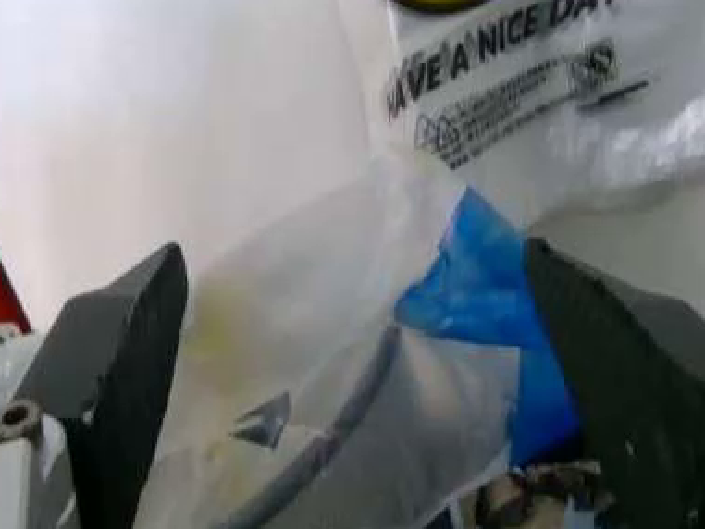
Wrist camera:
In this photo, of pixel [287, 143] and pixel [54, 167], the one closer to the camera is pixel [287, 143].
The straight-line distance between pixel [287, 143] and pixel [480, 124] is 9.0 inches.
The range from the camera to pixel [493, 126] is 16.2 inches.
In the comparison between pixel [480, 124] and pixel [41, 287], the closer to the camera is pixel [480, 124].
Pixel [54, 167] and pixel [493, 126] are 22.8 inches apart.
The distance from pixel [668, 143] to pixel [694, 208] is 2.2 inches.
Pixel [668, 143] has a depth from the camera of 16.7 inches.
